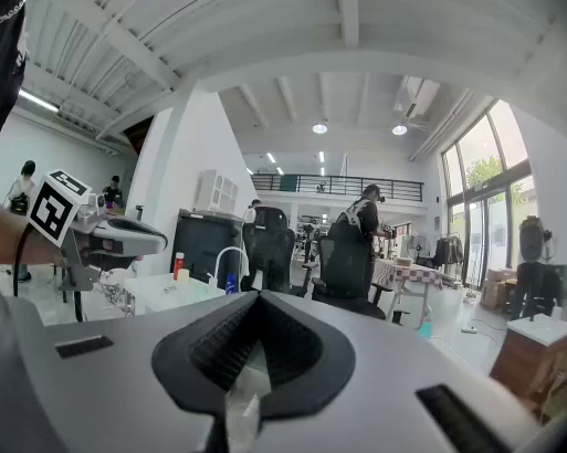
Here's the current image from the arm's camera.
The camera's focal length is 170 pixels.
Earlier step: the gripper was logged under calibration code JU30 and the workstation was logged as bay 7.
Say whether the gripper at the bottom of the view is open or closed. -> Unclear from this view
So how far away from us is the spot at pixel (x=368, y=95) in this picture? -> ~4.50 m
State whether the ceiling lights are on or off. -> The ceiling lights are on.
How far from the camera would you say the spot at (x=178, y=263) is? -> ~1.11 m
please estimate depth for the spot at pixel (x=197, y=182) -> ~2.58 m
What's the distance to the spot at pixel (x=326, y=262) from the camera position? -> ~1.69 m
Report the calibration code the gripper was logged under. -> JU30
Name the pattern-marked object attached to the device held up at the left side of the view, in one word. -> Cube
